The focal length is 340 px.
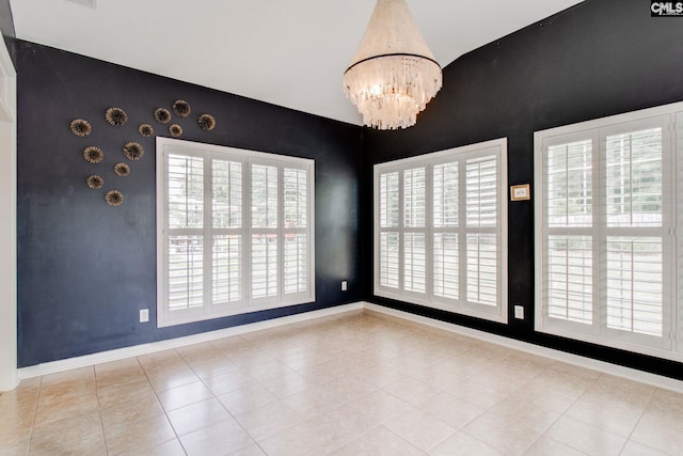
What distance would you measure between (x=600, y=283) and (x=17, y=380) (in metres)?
4.63

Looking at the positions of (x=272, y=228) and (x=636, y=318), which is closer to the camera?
(x=636, y=318)

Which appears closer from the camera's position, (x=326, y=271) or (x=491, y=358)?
(x=491, y=358)

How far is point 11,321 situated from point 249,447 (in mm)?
2102

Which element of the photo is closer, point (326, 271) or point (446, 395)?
point (446, 395)

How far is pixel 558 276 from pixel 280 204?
2.95m

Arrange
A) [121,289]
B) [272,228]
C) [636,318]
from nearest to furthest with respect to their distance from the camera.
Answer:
[636,318] → [121,289] → [272,228]

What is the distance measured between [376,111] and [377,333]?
2.49 metres

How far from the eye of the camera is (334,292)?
471 cm

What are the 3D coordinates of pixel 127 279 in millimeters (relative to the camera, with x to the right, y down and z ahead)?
(-1959, 469, 3141)

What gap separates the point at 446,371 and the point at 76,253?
3.28 m

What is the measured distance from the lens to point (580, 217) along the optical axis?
114 inches

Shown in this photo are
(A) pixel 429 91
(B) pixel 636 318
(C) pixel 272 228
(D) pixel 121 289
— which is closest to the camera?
(A) pixel 429 91

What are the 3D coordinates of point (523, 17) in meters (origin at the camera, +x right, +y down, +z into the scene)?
(1.65, -1.91, 3.11)

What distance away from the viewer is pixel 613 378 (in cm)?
268

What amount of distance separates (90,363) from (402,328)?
3079 mm

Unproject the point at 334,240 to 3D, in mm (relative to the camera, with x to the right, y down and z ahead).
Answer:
(-95, 175, 4699)

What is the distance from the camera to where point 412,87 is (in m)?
2.10

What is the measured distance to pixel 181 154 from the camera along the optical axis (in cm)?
342

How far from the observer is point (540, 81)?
125 inches

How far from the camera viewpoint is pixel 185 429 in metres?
2.06

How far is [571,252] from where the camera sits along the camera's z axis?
294 centimetres

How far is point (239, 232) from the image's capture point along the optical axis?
377 centimetres
